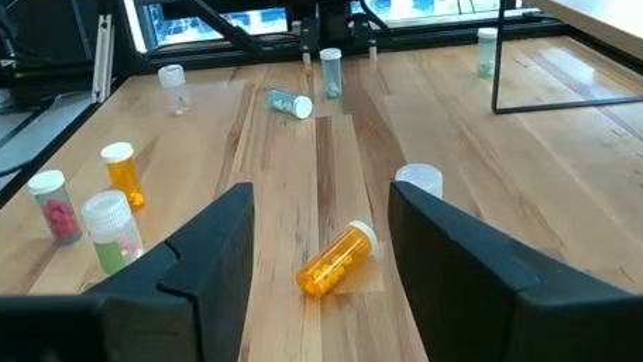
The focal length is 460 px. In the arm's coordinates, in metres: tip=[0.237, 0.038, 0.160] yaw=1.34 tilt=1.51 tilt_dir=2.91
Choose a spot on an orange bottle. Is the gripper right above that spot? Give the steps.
Orange bottle: pixel (337, 261)
Going straight down, the gripper lands: below the image
Offset right in the image ≈ 0.009 m
Offset up in the image ≈ 0.158 m
Image right, in the arm's axes = (cos(yaw), sin(yaw)) = (cos(1.34), sin(1.34)) = (0.229, 0.973)
Image up, in the arm's axes = (-sin(yaw), cos(yaw)) = (-0.973, 0.229)
Move = offset right × image right + offset up × image up = 0.009 × (0.229, 0.973) + 0.158 × (-0.973, 0.229) = (-0.152, 0.045) m
Goal = tip + move = (0.237, 0.038) + (-0.152, 0.045) = (0.085, 0.083) m
Length of the move = √((-0.152)² + 0.045²) = 0.159 m
Lined up (within 0.02 m)? 0.159 ≥ 0.02, so no
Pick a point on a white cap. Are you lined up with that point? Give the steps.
White cap: pixel (48, 179)
Going straight down, the gripper lands: below the image
Offset right in the image ≈ -0.216 m
Offset up in the image ≈ 0.227 m
Image right, in the arm's axes = (cos(yaw), sin(yaw)) = (cos(1.34), sin(1.34)) = (0.229, 0.973)
Image up, in the arm's axes = (-sin(yaw), cos(yaw)) = (-0.973, 0.229)
Move = offset right × image right + offset up × image up = -0.216 × (0.229, 0.973) + 0.227 × (-0.973, 0.229) = (-0.270, -0.158) m
Goal = tip + move = (0.237, 0.038) + (-0.270, -0.158) = (-0.033, -0.120) m
Length of the move = √((-0.270)² + (-0.158)²) = 0.313 m
Lined up (within 0.02 m)? 0.313 ≥ 0.02, so no
